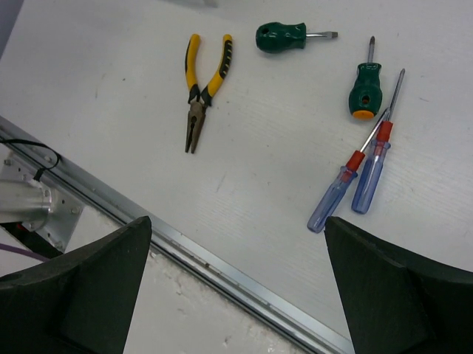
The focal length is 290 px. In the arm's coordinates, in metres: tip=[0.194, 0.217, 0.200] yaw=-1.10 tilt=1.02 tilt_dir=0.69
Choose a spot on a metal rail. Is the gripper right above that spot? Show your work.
Metal rail: at (222, 266)
Going straight down, the gripper lands at: (298, 220)
Offset right in the image ≈ -0.098 m
Offset up in the image ≈ -0.057 m
Image right, in the arm's axes = (cos(yaw), sin(yaw)) = (cos(-1.10), sin(-1.10)) = (0.454, -0.891)
Image up, in the arm's axes = (-sin(yaw), cos(yaw)) = (0.891, 0.454)
Move = offset right · image right + offset up · image up = -0.098 · (0.454, -0.891) + (-0.057) · (0.891, 0.454) = (-0.095, 0.061) m
New position = tip + move = (0.194, 0.217) + (-0.095, 0.061) = (0.099, 0.278) m
Distance to move = √((-0.095)² + 0.061²) = 0.113 m
Lined up (within 0.02 m)? 0.113 ≥ 0.02, so no
